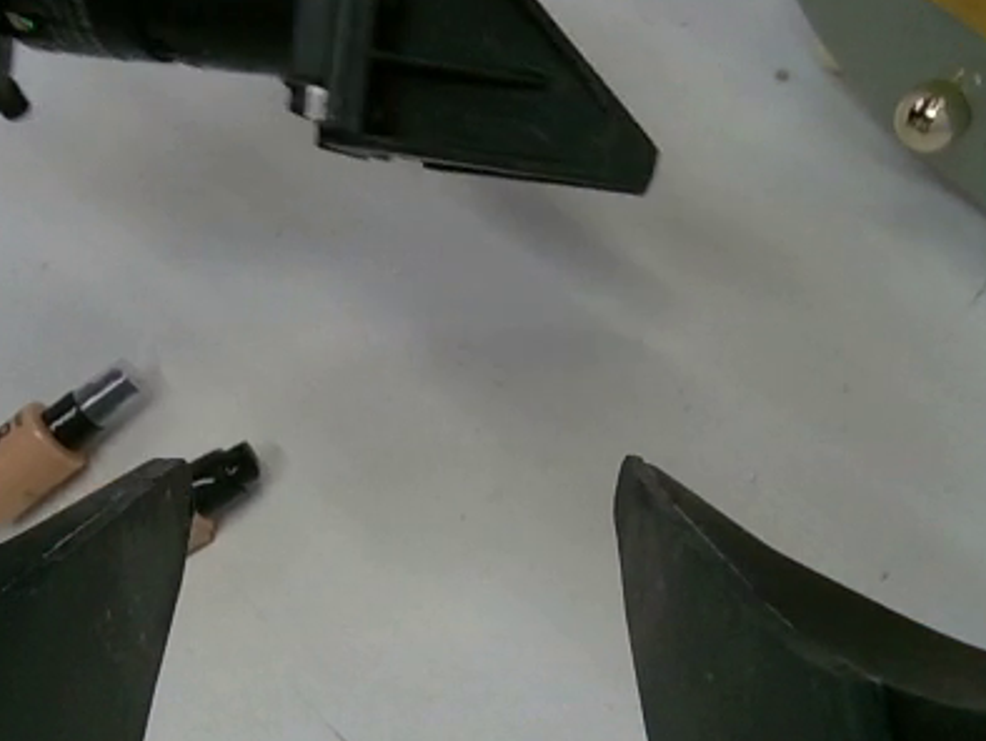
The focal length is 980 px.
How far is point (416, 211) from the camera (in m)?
0.45
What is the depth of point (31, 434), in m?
0.43
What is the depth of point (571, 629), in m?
0.35
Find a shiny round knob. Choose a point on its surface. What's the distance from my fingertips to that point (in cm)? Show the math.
Where the fingertips would meet: at (402, 487), depth ≈ 14.9 cm
Shiny round knob: at (934, 113), depth ≈ 31.9 cm
Forward = object depth − fingertip depth = 31.9 − 14.9 = 17.0 cm
Right of the fingertips ≈ 16.7 cm
Down from the fingertips ≈ -10.3 cm
Distance = √(forward² + right² + down²) = √(17.0² + 16.7² + (-10.3)²) = 26.0 cm
